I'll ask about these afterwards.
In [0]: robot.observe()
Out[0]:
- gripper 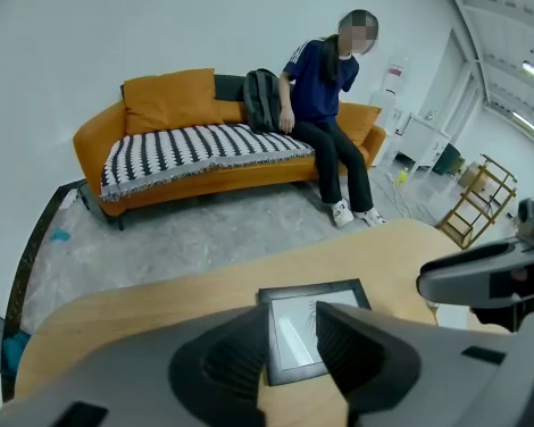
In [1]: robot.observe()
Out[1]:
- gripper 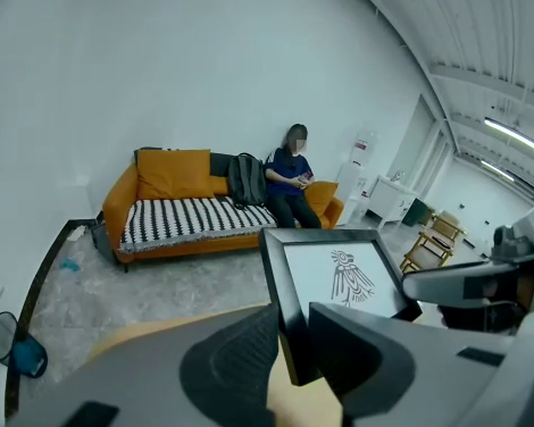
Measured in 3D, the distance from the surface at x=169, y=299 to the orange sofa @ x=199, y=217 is 52.1 centimetres.
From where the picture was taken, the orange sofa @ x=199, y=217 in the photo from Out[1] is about 102.9 centimetres away.
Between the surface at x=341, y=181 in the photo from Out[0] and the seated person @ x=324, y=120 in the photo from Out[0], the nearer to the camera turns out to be the seated person @ x=324, y=120 in the photo from Out[0].
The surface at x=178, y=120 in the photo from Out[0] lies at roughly 80.5 centimetres from the camera.
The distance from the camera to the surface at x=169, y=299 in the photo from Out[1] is 89.9 centimetres.
